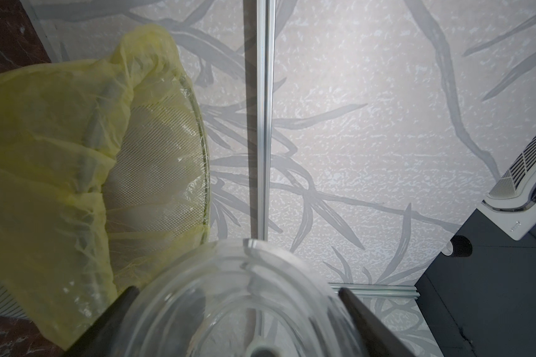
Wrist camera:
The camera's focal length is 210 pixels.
What advance is still needed to bring the fingertips level with the yellow bag near (34, 133)? I need it in cm. Round it. 4 cm
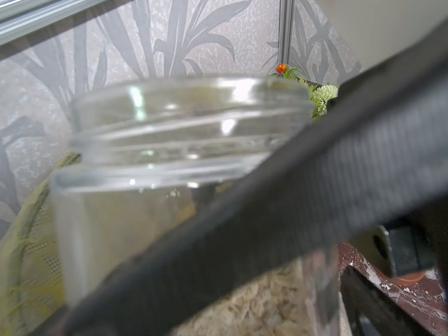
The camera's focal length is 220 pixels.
What advance is still needed to bring the fingertips level with the yellow bag near (18, 290)? I need it in cm. Round it. 4 cm
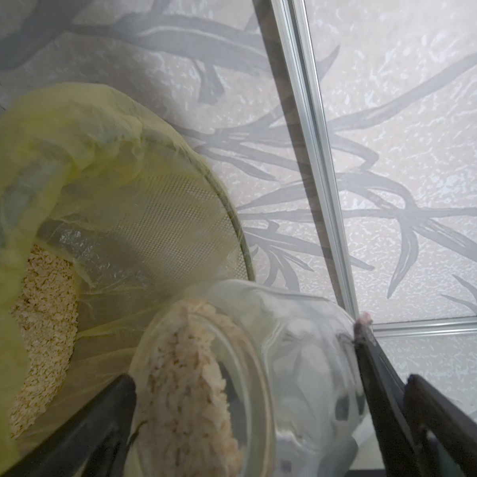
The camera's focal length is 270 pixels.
What advance is still needed to bring the fingertips level with the yellow bag near (130, 222)? I need it in cm. Round it. 21 cm
